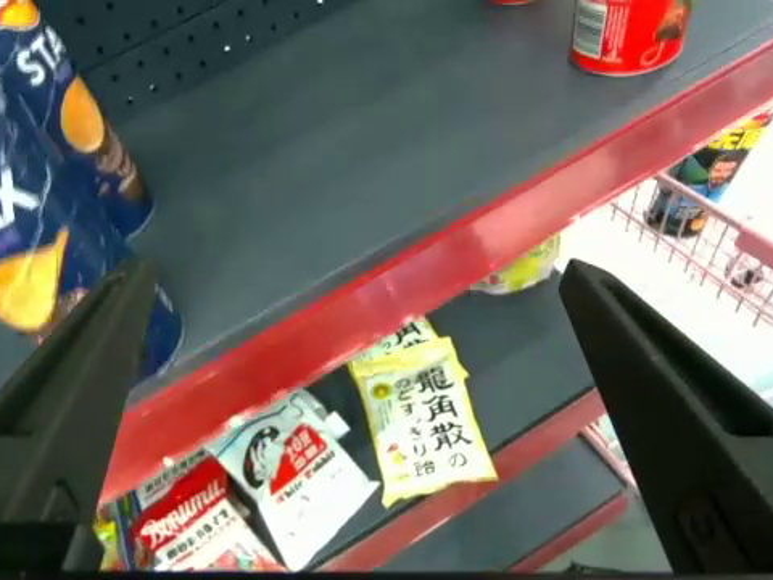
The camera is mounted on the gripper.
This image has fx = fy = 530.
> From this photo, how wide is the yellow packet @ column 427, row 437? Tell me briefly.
I'd put it at 12.2 centimeters.
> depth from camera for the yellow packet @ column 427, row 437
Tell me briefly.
Somewhere near 63.0 centimeters.
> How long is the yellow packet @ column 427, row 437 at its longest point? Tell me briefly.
It measures roughly 17.8 centimeters.
